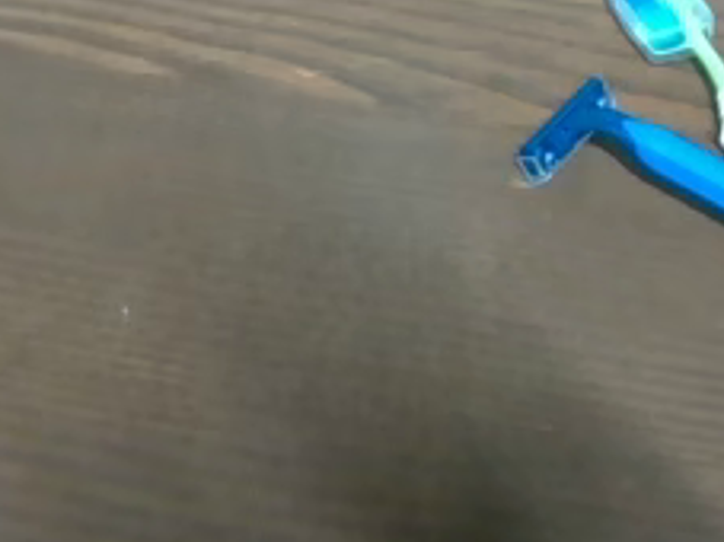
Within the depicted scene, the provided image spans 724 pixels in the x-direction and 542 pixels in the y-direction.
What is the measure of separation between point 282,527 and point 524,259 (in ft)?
0.317

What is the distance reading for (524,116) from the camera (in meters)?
0.314

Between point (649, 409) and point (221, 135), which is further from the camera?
point (221, 135)

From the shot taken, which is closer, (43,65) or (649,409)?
(649,409)

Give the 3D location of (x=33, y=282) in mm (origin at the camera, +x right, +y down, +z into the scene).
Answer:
(-83, 2, 273)

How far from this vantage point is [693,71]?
0.328 metres

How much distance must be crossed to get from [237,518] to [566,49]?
0.186 meters

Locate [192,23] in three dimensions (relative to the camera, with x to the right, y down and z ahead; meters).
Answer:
(-0.054, -0.080, 0.337)

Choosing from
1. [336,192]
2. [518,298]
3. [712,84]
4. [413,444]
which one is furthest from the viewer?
[712,84]

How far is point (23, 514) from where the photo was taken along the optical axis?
0.235 metres

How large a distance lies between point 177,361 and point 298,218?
0.053m

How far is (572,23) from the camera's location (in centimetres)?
34.2

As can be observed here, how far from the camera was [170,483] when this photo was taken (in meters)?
0.240

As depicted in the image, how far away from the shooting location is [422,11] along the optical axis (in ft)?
1.126

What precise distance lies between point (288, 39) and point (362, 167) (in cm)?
6.0

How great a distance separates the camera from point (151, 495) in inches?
9.37

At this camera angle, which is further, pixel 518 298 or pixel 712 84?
pixel 712 84

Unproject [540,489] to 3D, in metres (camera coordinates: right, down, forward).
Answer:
(0.041, 0.050, 0.239)

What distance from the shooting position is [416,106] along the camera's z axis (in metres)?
0.315

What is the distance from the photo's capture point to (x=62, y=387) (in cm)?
25.4

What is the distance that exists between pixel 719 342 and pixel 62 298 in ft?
0.551

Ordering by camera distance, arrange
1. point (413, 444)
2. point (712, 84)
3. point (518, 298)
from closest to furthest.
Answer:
point (413, 444), point (518, 298), point (712, 84)

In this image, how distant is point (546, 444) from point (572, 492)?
0.043ft
